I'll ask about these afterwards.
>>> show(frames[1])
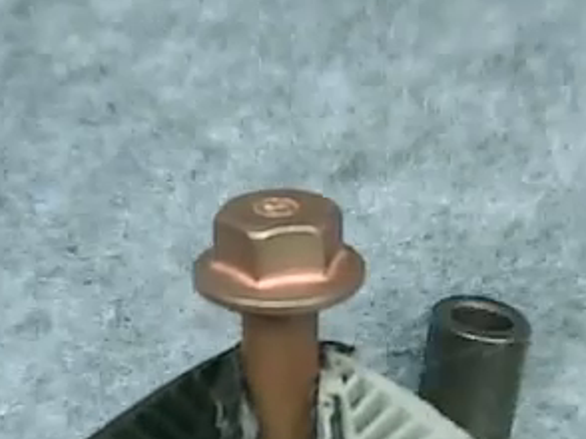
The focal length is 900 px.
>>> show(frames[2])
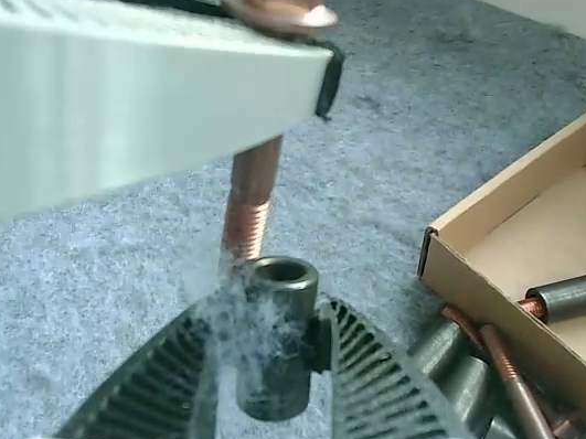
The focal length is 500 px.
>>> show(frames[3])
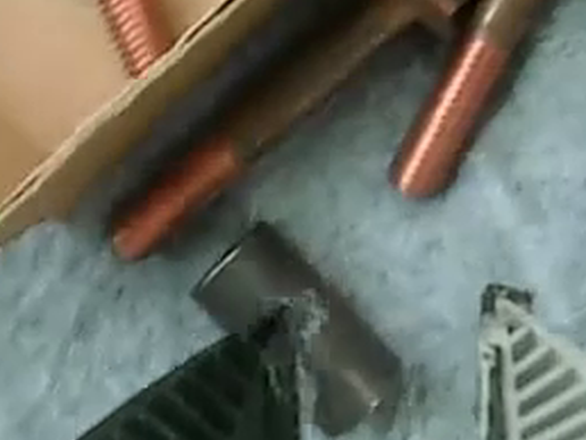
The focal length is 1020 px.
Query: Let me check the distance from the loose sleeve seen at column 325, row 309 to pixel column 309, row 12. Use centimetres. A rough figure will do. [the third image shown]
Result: About 5 cm.
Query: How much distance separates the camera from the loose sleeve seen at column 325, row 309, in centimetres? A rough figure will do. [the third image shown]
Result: About 17 cm.
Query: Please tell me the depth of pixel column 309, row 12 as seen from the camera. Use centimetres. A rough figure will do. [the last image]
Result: About 17 cm.
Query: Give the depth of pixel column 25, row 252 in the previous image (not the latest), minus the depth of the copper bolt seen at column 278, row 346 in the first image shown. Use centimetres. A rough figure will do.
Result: 17 cm.
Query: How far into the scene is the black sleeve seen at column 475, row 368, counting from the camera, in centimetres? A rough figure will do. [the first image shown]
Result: About 15 cm.
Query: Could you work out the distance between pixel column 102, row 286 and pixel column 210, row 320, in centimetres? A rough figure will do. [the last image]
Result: About 2 cm.
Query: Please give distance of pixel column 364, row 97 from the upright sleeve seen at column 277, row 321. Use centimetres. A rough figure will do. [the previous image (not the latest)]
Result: About 29 cm.
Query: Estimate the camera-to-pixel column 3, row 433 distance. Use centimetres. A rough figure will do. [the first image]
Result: About 18 cm.
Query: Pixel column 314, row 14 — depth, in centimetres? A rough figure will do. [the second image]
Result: About 9 cm.
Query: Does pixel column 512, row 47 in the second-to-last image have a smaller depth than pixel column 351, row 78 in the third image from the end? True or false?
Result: False.
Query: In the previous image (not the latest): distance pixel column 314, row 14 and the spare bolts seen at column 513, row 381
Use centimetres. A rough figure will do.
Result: About 18 cm.
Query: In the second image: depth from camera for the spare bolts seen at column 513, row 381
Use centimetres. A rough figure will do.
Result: About 20 cm.
